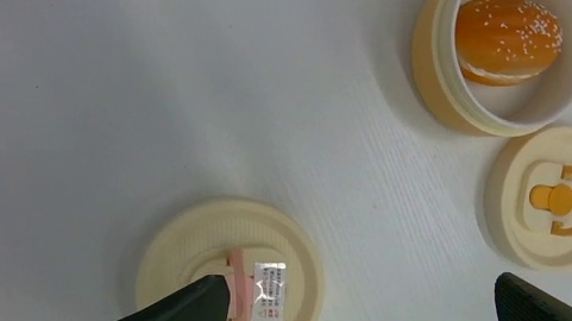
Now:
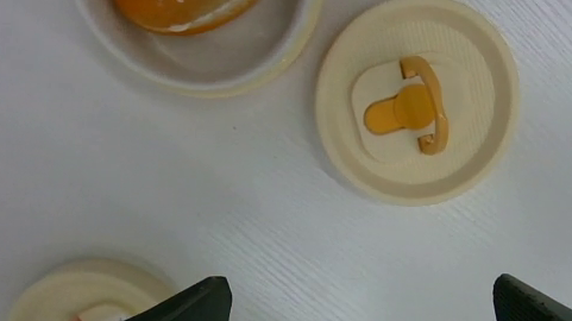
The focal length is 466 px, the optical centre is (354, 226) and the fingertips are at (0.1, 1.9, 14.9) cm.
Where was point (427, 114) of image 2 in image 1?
[566, 208]
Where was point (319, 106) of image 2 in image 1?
[510, 170]
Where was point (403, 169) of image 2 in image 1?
[537, 239]
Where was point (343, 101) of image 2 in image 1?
[521, 174]
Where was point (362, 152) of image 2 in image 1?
[516, 215]
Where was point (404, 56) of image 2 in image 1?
[566, 165]
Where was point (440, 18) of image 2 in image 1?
out of view
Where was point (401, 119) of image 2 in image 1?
[550, 203]
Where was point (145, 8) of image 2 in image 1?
[478, 49]
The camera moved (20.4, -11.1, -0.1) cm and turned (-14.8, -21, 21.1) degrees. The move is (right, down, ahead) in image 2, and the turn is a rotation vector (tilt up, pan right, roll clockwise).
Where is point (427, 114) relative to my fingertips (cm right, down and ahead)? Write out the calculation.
In image 1: (566, 208)
Lens distortion: small
Without the rotation = (566, 208) rotated by (14.8, 21, -21.1) degrees = (796, -87)
Disparity in x = 796 - 427 = 369 px
Pixels from centre = 796 - 354 = 442 px
Depth = (focal length * move right - pixels from centre * move ahead) / disparity = (466 * 20.4 - 442 * (-0.1)) / 369 = (9506.4 - (-44.2)) / 369 = 9550.6 / 369 = 25.9 cm
Right of the camera = (x - centre x) * depth / focal length = (427 - 354) * 25.9 / 466 = 4.1 cm
Down from the camera = (y - centre y) * depth / focal length = (114 - 226) * 25.9 / 466 = -6.2 cm
Offset = (right, down, depth) - fingertips = (4.1, -6.2, 25.9) - (0.1, 1.9, 14.9) = (4.0, -8.1, 11.0) cm
Is that point where the fingertips would close? no
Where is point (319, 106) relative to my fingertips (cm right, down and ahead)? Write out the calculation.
In image 1: (510, 170)
Lens distortion: small
Without the rotation = (510, 170) rotated by (14.8, 21, -21.1) degrees = (692, -97)
Disparity in x = 692 - 319 = 373 px
Pixels from centre = 692 - 354 = 338 px
Depth = (focal length * move right - pixels from centre * move ahead) / disparity = (466 * 20.4 - 338 * (-0.1)) / 373 = (9506.4 - (-33.8)) / 373 = 9540.2 / 373 = 25.6 cm
Right of the camera = (x - centre x) * depth / focal length = (319 - 354) * 25.6 / 466 = -1.9 cm
Down from the camera = (y - centre y) * depth / focal length = (106 - 226) * 25.6 / 466 = -6.6 cm
Offset = (right, down, depth) - fingertips = (-1.9, -6.6, 25.6) - (0.1, 1.9, 14.9) = (-2.0, -8.5, 10.7) cm
Is that point where the fingertips would close? no
